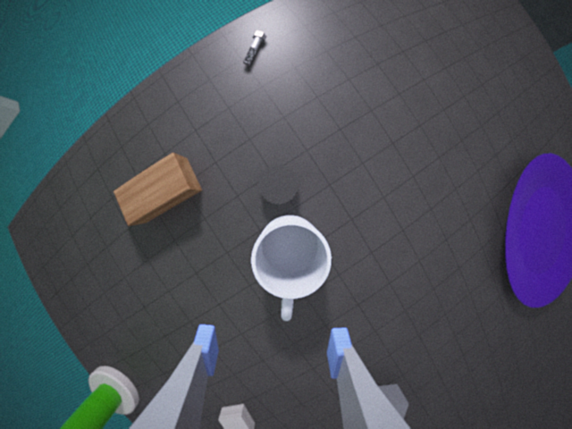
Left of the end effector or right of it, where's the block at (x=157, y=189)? Left.
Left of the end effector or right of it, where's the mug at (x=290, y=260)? Right.
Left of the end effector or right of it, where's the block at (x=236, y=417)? Left.
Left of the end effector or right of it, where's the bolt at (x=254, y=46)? Left.
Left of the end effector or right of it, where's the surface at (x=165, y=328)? Left.
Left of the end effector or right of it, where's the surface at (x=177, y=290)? Left.
